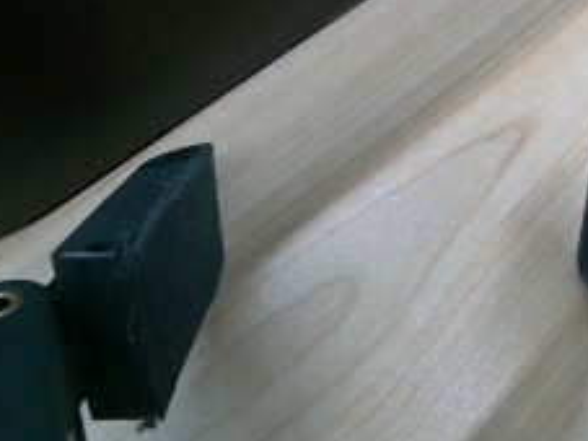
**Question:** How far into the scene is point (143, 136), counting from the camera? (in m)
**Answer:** 0.113 m.

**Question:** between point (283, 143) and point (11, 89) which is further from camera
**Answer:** Point (283, 143).

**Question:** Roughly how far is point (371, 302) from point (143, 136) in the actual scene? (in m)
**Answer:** 0.054 m.

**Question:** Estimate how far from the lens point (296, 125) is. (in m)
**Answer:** 0.116 m.

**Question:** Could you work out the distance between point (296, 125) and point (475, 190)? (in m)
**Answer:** 0.038 m.

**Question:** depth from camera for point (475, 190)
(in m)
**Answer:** 0.106 m.

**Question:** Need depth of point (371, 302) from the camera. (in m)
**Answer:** 0.100 m.

